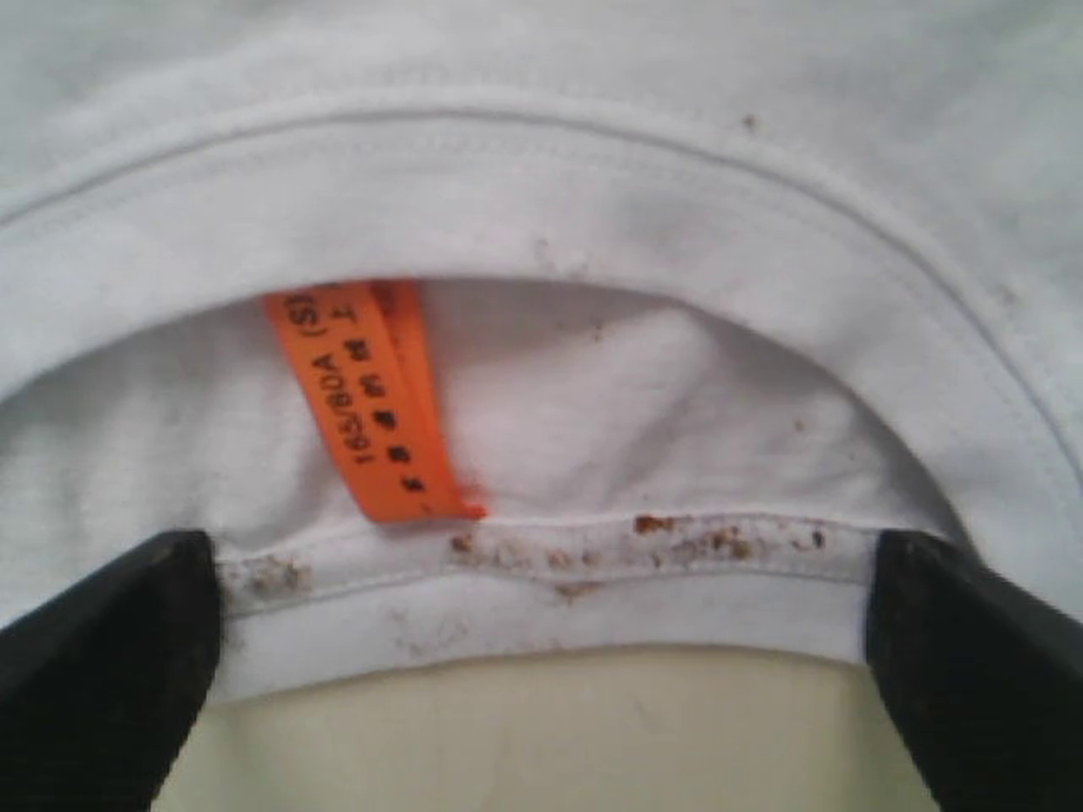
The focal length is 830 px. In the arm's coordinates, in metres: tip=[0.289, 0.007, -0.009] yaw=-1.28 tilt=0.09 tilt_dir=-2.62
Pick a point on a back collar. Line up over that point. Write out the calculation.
Back collar: at (559, 584)
Spot straight below the gripper: (550, 590)
Error right in the picture ≈ 0.001 m
Error up in the picture ≈ 0.004 m
Picture right, in the arm's axes = (cos(yaw), sin(yaw)) = (cos(-1.28), sin(-1.28)) = (0.287, -0.958)
Picture up, in the arm's axes = (-sin(yaw), cos(yaw)) = (0.958, 0.287)
Move = error right × picture right + error up × picture up = 0.001 × (0.287, -0.958) + 0.004 × (0.958, 0.287) = (0.004, 0.000) m
New position = tip + move = (0.289, 0.007) + (0.004, 0.000) = (0.293, 0.007) m
Distance to move = √(0.004² + 0.000²) = 0.004 m
Lined up before the move (within 0.02 m)? 0.004 < 0.02, so yes
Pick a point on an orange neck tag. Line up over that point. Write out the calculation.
Orange neck tag: at (381, 406)
Spot straight below the gripper: (550, 590)
Error right in the picture ≈ -0.021 m
Error up in the picture ≈ 0.032 m
Picture right, in the arm's axes = (cos(yaw), sin(yaw)) = (cos(-1.28), sin(-1.28)) = (0.287, -0.958)
Picture up, in the arm's axes = (-sin(yaw), cos(yaw)) = (0.958, 0.287)
Move = error right × picture right + error up × picture up = -0.021 × (0.287, -0.958) + 0.032 × (0.958, 0.287) = (0.025, 0.029) m
New position = tip + move = (0.289, 0.007) + (0.025, 0.029) = (0.314, 0.036) m
Distance to move = √(0.025² + 0.029²) = 0.038 m
Lined up before the move (within 0.02 m)? 0.038 ≥ 0.02, so no
